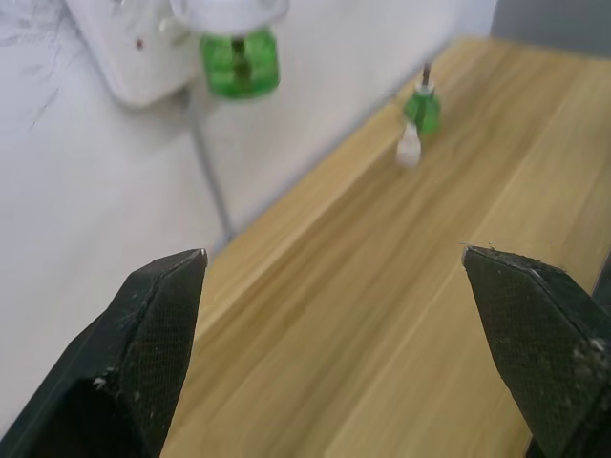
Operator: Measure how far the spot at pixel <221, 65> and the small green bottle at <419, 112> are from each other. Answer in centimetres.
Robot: Roughly 31.7 cm.
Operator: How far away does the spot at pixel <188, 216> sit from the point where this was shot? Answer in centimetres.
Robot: The spot at pixel <188, 216> sits about 32.7 cm away.
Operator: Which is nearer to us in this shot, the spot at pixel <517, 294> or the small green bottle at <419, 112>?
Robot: Going with the spot at pixel <517, 294>.
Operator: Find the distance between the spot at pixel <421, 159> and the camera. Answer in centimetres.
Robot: Roughly 45.1 cm.
